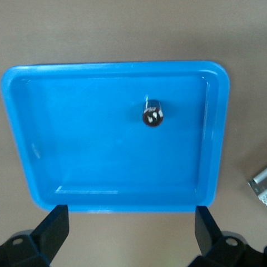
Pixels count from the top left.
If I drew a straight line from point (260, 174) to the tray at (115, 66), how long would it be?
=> 31.7 cm
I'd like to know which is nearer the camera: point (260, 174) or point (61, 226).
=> Point (61, 226)
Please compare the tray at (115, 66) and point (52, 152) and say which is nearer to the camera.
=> The tray at (115, 66)
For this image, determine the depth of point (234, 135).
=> 36.1 cm
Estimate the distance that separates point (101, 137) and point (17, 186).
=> 20.5 cm
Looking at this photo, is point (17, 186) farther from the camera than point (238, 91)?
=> Yes
